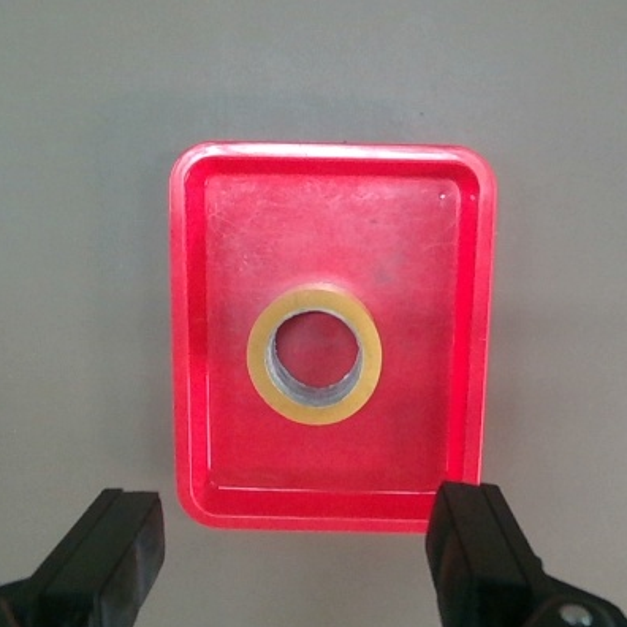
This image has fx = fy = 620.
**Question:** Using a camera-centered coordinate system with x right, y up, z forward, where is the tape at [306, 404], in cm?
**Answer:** (-2.7, -8.2, 50.4)

